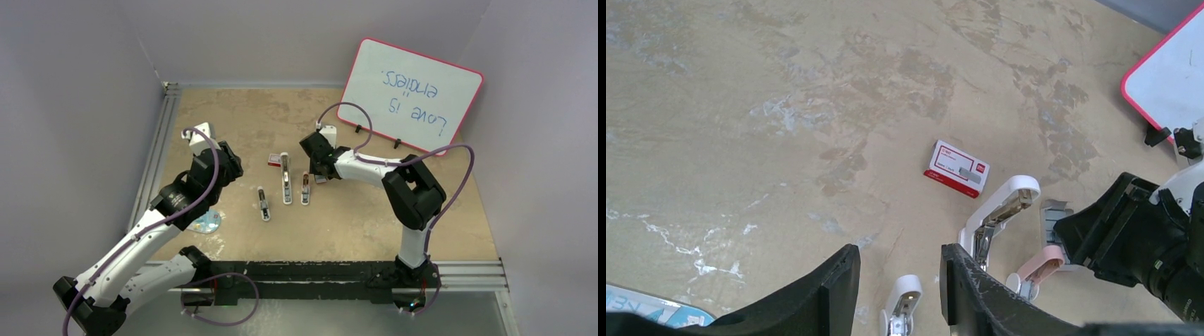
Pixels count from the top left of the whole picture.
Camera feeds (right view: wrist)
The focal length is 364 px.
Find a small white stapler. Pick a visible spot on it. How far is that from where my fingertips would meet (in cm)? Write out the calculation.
Where the fingertips would meet: at (904, 251), depth ≈ 14.8 cm
Small white stapler: at (900, 327), depth ≈ 33.9 cm
Ahead = object depth − fingertip depth = 33.9 − 14.8 = 19.1 cm
Right of the fingertips ≈ -1.4 cm
Down from the fingertips ≈ 10.3 cm
Total distance = √(ahead² + right² + down²) = √(19.1² + (-1.4)² + 10.3²) = 21.7 cm
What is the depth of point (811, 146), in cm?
37.0
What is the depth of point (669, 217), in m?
0.314
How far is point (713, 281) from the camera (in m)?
0.314
